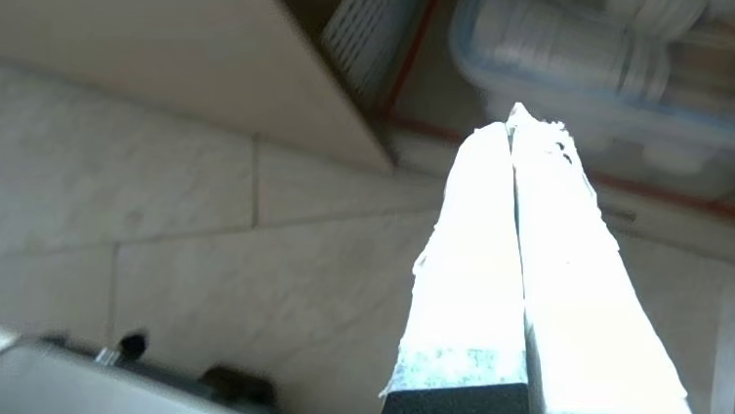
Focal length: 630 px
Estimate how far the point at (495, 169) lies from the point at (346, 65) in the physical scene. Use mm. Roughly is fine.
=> approximately 516 millimeters
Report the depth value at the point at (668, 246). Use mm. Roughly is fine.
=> approximately 691 millimeters
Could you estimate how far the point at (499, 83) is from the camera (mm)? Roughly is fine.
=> approximately 496 millimeters
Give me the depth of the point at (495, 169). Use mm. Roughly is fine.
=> approximately 109 millimeters
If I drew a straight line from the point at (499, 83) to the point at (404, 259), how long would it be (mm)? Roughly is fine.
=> approximately 320 millimeters
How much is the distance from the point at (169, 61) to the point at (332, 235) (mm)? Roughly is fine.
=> approximately 291 millimeters
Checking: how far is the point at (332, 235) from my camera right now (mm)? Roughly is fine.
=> approximately 794 millimeters
